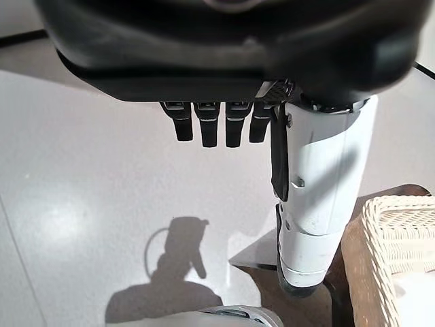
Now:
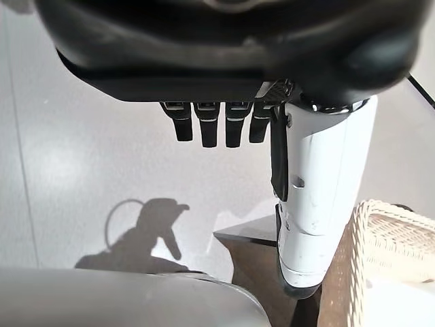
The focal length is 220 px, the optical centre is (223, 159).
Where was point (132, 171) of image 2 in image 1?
[129, 221]
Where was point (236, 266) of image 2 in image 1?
[262, 289]
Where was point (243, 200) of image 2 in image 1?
[250, 217]
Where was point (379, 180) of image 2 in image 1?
[381, 155]
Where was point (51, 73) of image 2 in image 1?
[26, 145]
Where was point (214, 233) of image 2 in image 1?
[230, 261]
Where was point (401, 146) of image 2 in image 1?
[392, 114]
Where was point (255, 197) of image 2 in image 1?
[261, 210]
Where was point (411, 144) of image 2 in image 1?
[402, 109]
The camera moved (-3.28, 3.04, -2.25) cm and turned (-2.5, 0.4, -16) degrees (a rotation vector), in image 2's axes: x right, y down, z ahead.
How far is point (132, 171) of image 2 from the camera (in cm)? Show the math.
Match in image 1: (129, 221)
Lens distortion: small
Without the rotation = (129, 221) rotated by (2.5, -0.4, 16) degrees = (116, 183)
Disparity in x = 116 − 132 = -16 px
Pixels from centre = 116 − 223 = -107 px
Depth = (focal length × move right − pixels from centre × move ahead) ÷ disparity = (220 × (-3.28) − (-107) × (-2.25)) ÷ (-16) = (-721.6 − 240.75) ÷ (-16) = -962.35 ÷ (-16) = 60.1 cm
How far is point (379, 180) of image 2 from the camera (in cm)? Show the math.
Match in image 1: (381, 155)
Lens distortion: small
Without the rotation = (381, 155) rotated by (2.5, -0.4, 16) degrees = (375, 189)
Disparity in y = 189 − 180 = 9 px, too small to triangulate
Estimated depth ≈ 85.5 cm
